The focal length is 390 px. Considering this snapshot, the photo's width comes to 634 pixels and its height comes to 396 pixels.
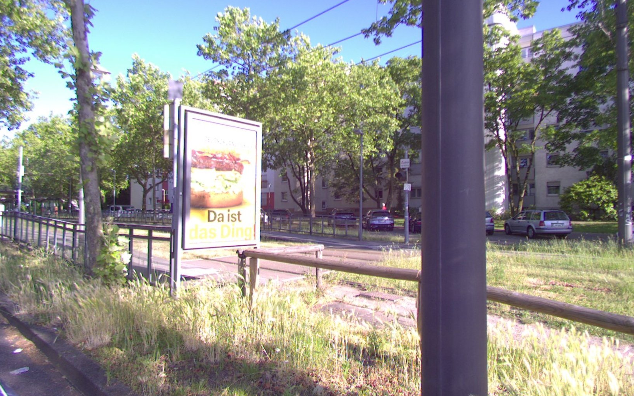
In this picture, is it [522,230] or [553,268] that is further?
[522,230]

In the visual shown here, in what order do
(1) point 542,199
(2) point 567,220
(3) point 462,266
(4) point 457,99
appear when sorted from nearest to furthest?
1. (4) point 457,99
2. (3) point 462,266
3. (2) point 567,220
4. (1) point 542,199

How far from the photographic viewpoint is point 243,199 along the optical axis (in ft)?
19.7

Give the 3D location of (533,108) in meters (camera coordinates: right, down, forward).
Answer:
(18.84, -7.60, 34.13)

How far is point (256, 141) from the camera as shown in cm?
624

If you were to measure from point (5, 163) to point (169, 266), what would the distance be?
197ft

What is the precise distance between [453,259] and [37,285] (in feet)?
30.5

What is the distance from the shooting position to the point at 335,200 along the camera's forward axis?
53190 mm

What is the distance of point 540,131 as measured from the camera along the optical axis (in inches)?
1260

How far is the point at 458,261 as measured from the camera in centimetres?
1018

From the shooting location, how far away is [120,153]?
41.7 m

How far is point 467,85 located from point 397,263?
7.69 metres

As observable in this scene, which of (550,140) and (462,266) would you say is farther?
(550,140)

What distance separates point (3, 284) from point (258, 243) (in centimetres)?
456

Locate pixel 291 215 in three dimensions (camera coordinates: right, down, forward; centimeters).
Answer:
(-130, 82, 1927)

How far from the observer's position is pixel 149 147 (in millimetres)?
34869

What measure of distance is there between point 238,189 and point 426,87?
430 cm

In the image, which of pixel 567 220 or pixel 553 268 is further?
pixel 567 220

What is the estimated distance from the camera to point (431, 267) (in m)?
8.69

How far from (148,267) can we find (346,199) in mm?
43890

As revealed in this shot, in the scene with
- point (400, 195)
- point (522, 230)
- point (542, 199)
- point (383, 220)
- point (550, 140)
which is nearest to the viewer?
point (522, 230)

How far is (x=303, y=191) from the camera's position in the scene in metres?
45.3

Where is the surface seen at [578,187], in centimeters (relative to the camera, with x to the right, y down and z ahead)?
(2193, -87, 3299)
